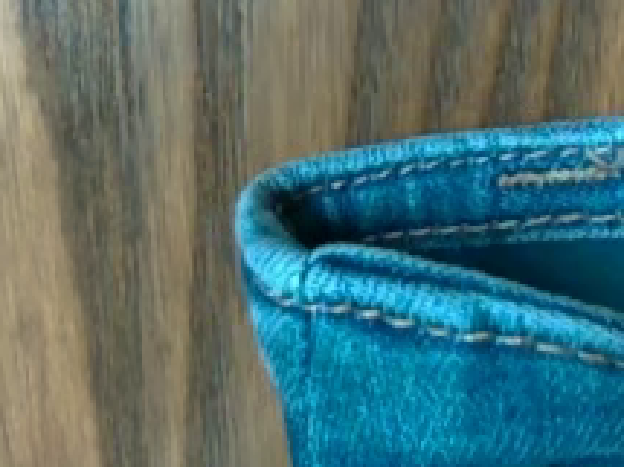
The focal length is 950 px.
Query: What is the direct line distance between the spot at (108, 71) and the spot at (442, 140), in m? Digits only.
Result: 0.034
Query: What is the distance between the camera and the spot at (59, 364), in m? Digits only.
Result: 0.111
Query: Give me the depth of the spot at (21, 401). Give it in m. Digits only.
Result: 0.113
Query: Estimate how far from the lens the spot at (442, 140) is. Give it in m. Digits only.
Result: 0.092
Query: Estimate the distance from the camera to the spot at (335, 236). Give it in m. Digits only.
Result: 0.096
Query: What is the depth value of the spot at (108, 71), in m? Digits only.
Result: 0.097
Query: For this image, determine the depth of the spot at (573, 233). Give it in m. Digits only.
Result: 0.093
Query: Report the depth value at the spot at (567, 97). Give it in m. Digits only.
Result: 0.090
